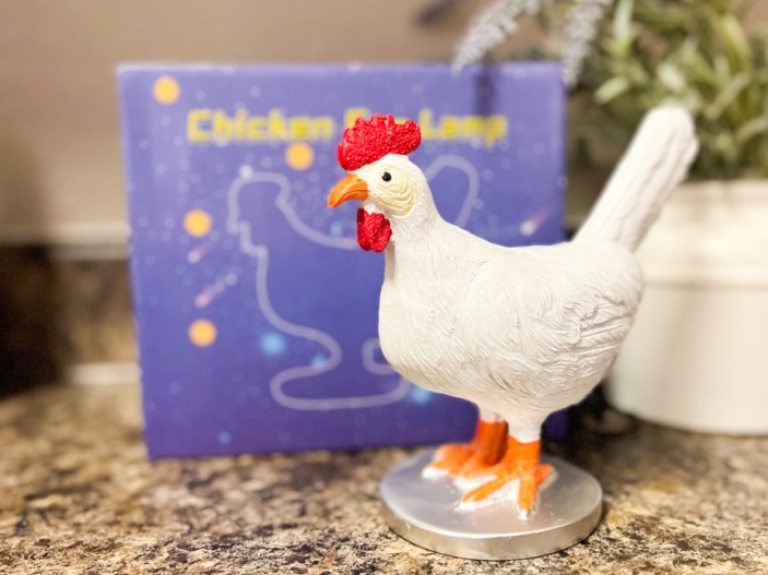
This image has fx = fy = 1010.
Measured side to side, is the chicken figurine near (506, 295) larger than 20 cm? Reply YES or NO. NO.
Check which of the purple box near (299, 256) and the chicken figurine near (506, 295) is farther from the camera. The purple box.
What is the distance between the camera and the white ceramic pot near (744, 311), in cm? 43.0 cm.
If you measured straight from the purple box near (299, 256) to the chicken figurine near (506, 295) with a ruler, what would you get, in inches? 4.6 in.
